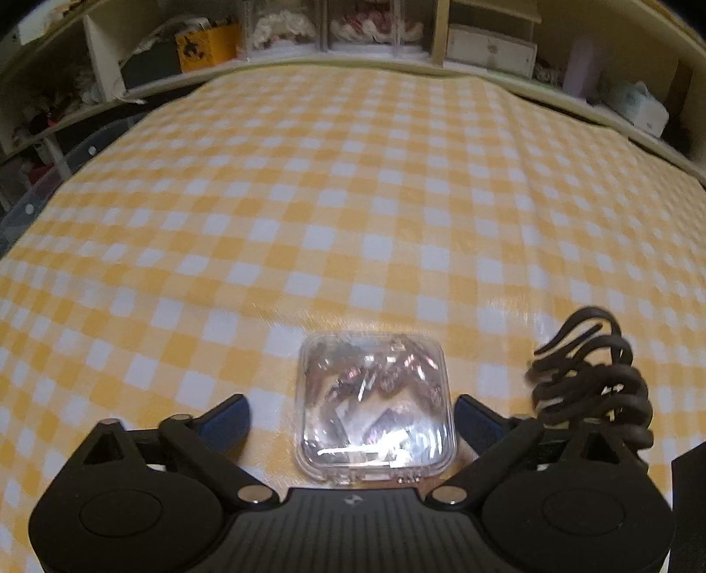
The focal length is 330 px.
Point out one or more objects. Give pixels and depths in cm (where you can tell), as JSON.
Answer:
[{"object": "yellow-and-white checked cloth", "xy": [353, 198], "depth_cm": 23.0}, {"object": "small clear plastic case", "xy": [375, 405]}]

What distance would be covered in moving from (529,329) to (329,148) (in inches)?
8.70

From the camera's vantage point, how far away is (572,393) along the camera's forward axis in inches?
5.08

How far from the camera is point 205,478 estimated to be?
0.220 ft

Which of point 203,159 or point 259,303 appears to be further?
point 203,159

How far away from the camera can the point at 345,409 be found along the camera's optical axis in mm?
135

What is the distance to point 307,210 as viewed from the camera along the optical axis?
8.77 inches

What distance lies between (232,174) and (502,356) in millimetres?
245

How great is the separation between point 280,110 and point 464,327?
0.31m

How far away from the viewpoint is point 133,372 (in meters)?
0.16

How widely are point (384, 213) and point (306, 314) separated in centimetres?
9.6

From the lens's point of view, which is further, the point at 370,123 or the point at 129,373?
the point at 370,123

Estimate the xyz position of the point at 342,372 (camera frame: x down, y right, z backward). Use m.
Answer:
(0.022, -0.004, -0.142)

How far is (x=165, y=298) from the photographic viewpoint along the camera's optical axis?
182mm

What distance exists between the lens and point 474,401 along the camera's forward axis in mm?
125

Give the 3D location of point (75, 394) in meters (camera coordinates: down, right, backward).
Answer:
(0.045, -0.168, -0.144)

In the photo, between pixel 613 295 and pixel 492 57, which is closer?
pixel 613 295

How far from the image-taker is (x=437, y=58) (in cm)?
36.4
